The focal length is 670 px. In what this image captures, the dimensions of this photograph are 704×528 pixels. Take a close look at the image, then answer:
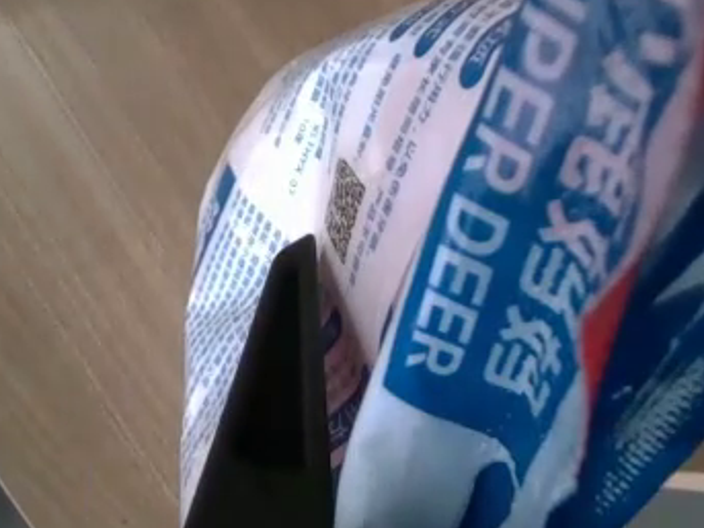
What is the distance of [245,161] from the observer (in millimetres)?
142

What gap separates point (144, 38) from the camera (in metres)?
0.41

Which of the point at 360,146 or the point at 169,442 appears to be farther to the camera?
the point at 169,442

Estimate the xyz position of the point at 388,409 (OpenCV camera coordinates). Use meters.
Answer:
(0.004, 0.014, 0.064)

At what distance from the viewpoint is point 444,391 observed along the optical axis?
62 millimetres

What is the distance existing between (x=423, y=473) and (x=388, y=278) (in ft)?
0.10

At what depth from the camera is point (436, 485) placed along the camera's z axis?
64 millimetres

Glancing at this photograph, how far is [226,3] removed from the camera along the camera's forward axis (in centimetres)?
44.0

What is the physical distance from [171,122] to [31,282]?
0.13m

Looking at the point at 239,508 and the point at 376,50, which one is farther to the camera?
the point at 376,50

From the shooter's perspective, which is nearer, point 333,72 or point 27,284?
point 333,72

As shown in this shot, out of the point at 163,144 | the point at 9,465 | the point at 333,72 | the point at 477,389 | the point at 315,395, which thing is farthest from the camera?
the point at 163,144

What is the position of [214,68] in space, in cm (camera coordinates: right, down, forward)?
(-8.7, -12.3, 42.5)

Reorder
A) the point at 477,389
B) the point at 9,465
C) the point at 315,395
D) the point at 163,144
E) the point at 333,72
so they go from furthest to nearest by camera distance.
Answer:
the point at 163,144, the point at 9,465, the point at 333,72, the point at 315,395, the point at 477,389

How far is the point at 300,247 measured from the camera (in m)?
0.11

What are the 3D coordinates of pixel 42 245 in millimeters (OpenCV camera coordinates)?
(-169, -10, 356)

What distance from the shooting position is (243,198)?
0.14 metres

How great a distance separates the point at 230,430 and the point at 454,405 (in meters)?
0.03

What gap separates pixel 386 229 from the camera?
9.0 cm

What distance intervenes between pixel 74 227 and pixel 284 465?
325mm

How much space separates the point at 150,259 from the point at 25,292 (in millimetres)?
70

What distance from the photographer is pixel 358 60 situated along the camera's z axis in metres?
0.11

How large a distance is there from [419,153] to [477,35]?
15 mm
